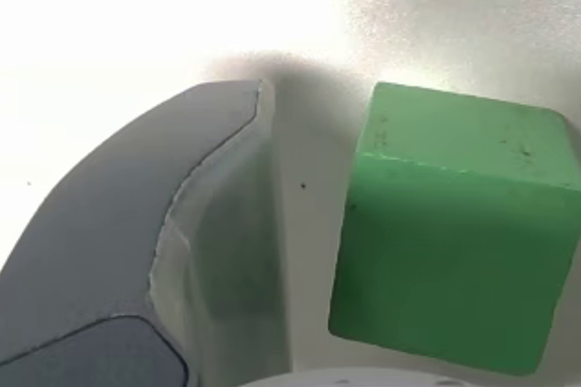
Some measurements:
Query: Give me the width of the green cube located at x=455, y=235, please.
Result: ~3.9 centimeters
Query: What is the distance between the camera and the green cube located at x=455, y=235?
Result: ~12.4 centimeters
